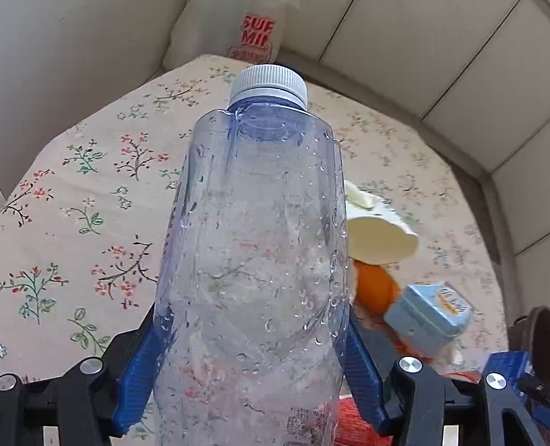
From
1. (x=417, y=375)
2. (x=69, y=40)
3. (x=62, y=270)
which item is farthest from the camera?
(x=69, y=40)

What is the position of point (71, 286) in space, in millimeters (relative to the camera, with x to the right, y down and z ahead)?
(-160, 51, 205)

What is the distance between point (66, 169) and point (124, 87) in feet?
1.434

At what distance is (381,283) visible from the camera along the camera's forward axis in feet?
0.950

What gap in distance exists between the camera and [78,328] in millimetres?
193

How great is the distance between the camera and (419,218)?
0.401 metres

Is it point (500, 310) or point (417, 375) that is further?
point (500, 310)

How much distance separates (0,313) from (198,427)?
21.2 cm

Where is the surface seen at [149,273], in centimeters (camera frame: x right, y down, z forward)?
(-10.2, 4.2, 23.8)

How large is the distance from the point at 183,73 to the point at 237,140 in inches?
13.49

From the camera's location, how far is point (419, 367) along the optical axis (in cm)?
7.5

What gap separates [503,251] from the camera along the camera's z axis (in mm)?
909

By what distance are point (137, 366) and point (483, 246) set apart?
21.42 inches

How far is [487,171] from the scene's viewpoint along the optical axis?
43.04 inches

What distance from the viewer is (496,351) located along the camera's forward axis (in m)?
0.342

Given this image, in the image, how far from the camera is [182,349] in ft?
0.282

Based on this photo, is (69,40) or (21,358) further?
(69,40)

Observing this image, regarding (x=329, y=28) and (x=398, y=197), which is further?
(x=329, y=28)

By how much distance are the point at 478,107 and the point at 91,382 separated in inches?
48.52

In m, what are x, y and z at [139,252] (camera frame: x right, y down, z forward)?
(-0.114, 0.025, 0.244)

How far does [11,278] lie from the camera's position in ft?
0.603

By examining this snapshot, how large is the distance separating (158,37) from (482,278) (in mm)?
818

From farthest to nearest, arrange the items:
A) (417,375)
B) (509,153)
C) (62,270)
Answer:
1. (509,153)
2. (62,270)
3. (417,375)
